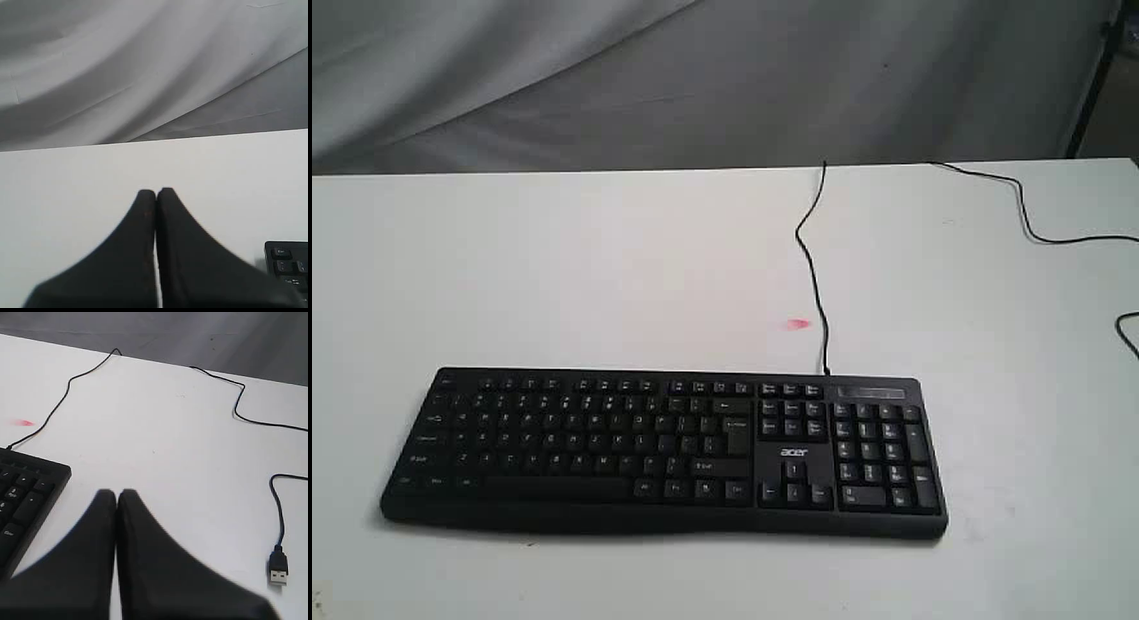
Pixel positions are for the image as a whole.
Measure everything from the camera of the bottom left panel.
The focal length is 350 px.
Are my finger tips less than 10 centimetres off from the loose USB plug at (277, 568)?

no

